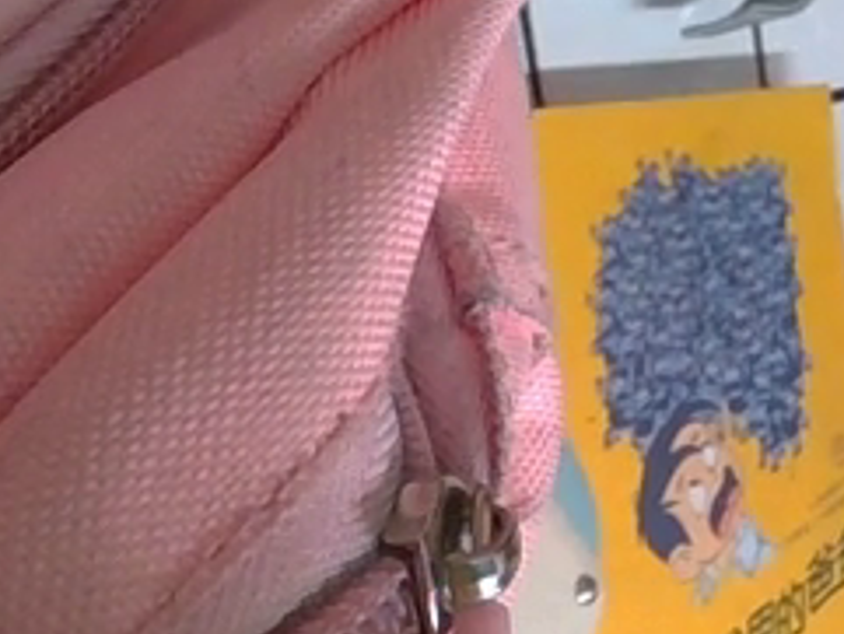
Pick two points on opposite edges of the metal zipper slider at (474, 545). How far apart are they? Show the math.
Physical size ≈ 1.0 cm
Edges: (406, 569), (519, 530)
Size in pixels = √((519 - 406)² + (569 - 530)²) = 120 px
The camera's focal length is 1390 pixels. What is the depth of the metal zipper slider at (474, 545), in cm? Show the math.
Depth = focal length · physical size / size in pixels = 1390 · 1.0 / 120 = 11.6 cm
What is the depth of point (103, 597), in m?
0.106
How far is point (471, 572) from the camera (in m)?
0.115
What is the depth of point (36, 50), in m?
0.155
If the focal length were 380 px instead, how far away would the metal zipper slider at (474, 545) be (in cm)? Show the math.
Depth = focal length · physical size / size in pixels = 380 · 1.0 / 120 = 3.2 cm
